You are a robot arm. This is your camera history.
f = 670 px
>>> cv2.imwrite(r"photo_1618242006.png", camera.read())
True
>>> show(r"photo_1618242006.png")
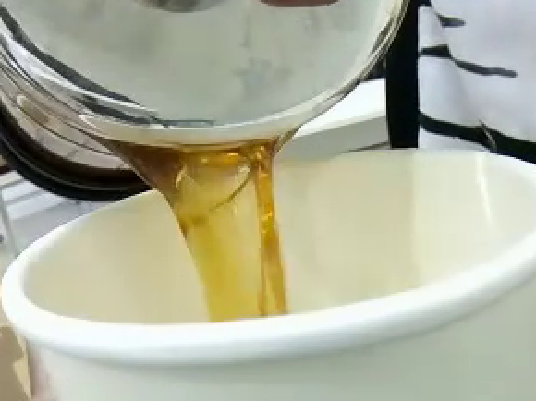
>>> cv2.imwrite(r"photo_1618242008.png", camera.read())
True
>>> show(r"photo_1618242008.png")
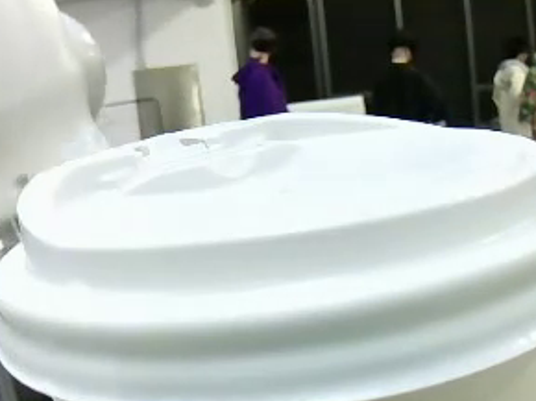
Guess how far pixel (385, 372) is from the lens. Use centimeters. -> 5.9
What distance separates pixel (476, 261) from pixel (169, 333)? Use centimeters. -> 3.0
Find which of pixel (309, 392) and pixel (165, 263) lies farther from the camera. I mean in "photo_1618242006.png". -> pixel (165, 263)
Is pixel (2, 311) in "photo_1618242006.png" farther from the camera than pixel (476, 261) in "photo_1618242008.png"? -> yep
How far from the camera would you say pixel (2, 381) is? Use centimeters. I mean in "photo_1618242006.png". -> 47.7
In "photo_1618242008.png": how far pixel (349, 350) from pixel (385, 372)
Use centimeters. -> 0.4
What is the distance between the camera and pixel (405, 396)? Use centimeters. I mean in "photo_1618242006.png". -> 6.2
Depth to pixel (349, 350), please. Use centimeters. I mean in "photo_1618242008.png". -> 6.0
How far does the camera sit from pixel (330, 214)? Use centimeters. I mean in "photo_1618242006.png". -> 12.9
